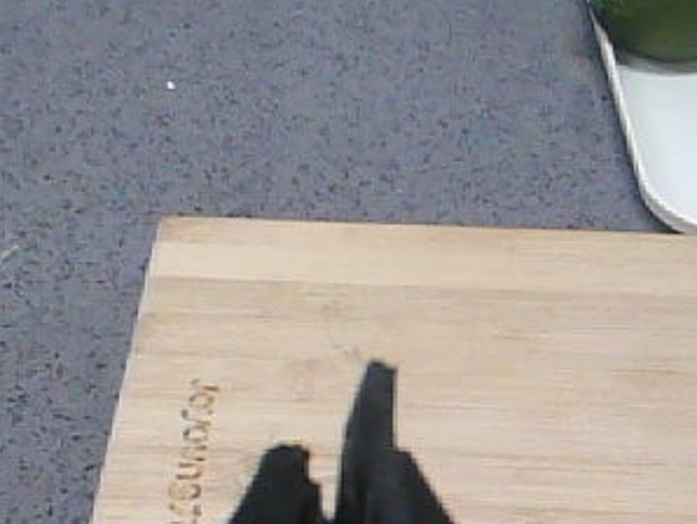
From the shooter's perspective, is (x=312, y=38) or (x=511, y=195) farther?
(x=312, y=38)

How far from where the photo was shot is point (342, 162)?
48.4 centimetres

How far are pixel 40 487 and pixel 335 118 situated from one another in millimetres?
223

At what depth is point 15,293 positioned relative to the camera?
41.8cm

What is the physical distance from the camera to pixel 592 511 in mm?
336

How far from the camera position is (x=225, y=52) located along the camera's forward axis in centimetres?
54.8

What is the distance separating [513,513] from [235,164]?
20.8 cm

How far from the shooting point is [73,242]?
440mm

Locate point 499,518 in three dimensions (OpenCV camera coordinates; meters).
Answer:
(0.044, 0.074, 0.333)

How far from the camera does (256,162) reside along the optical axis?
0.48 m

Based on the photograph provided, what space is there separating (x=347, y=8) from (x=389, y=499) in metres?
0.50

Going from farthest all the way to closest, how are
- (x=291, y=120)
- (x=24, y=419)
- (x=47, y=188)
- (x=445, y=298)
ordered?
(x=291, y=120) → (x=47, y=188) → (x=445, y=298) → (x=24, y=419)

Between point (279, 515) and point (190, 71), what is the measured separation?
1.473 ft

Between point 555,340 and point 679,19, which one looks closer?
point 555,340

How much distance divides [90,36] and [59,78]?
0.128 feet

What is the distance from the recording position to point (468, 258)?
41.7 cm

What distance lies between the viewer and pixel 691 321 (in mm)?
397

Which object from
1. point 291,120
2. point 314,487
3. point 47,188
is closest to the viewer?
point 314,487

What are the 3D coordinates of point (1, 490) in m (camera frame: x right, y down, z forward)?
(-0.107, 0.070, 0.353)

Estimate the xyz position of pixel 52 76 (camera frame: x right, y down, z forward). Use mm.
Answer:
(-136, -85, 528)

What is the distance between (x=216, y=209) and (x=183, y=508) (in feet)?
0.52

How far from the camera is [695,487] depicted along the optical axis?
1.130ft

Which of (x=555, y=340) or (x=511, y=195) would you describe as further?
(x=511, y=195)
